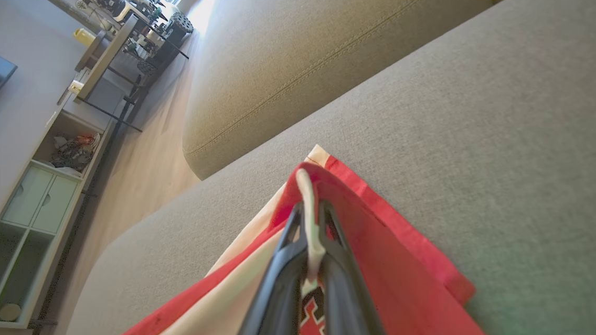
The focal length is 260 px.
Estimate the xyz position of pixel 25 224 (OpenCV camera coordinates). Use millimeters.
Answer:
(-1722, 355, 1609)

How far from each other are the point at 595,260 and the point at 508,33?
0.124 meters

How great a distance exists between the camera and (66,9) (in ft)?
8.730

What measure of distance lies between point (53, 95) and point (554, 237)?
130.65 inches

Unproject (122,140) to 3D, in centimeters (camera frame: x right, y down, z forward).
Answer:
(-162.6, -25.0, 246.9)

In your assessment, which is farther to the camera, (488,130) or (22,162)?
(22,162)

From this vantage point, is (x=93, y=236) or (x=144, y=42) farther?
(x=144, y=42)

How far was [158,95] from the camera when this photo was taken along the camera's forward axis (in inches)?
92.06

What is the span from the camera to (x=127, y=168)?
1.963 m

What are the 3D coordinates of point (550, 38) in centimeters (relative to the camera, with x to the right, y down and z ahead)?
(12.6, -6.5, 12.3)

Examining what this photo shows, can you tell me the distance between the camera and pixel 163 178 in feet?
4.724

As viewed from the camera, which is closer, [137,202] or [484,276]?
[484,276]

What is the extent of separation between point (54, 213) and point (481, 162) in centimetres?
242.3

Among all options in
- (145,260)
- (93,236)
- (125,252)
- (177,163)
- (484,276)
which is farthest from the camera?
(93,236)

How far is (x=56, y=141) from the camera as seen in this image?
7.158 ft

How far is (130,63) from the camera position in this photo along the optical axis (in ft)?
9.027

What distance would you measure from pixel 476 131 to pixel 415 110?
0.038 metres

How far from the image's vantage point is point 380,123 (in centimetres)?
16.5

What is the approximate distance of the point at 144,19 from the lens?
7.569 feet

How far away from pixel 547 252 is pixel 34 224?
7.879 feet

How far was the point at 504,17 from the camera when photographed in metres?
0.147

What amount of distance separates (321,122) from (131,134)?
2587 mm

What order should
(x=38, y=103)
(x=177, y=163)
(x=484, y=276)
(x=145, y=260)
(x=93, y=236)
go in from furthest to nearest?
(x=38, y=103), (x=93, y=236), (x=177, y=163), (x=145, y=260), (x=484, y=276)
